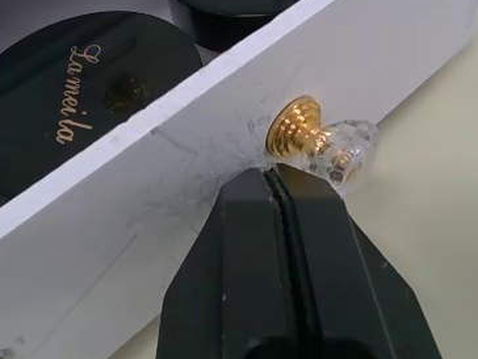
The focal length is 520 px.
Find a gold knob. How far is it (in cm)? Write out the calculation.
Location: (335, 150)
Edge pixels: (279, 115), (366, 164)
Apparent size = sqrt((366 - 279)**2 + (164 - 115)**2) = 100 px
Actual size ~ 1.9 cm
Depth = focal length * actual size / apparent size = 520 * 1.9 / 100 = 9.9 cm
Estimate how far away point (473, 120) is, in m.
0.131
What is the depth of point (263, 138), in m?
0.093
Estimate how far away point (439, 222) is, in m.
0.114
